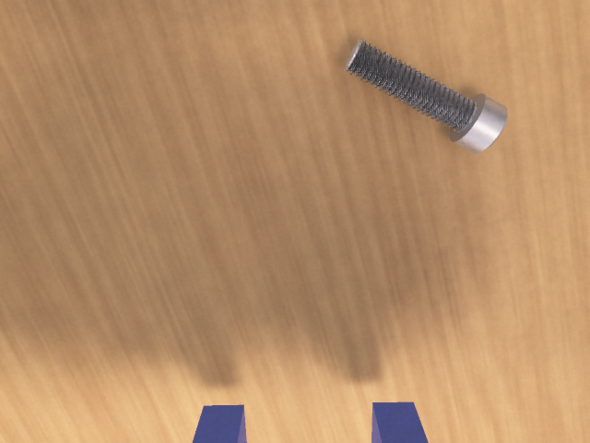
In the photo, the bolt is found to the right of the gripper.
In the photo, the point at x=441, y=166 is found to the right of the gripper.
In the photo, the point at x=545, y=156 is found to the right of the gripper.
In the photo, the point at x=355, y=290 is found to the right of the gripper.
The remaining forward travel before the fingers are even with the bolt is 0.5 inches.
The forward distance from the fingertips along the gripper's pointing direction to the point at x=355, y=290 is 0.8 inches.
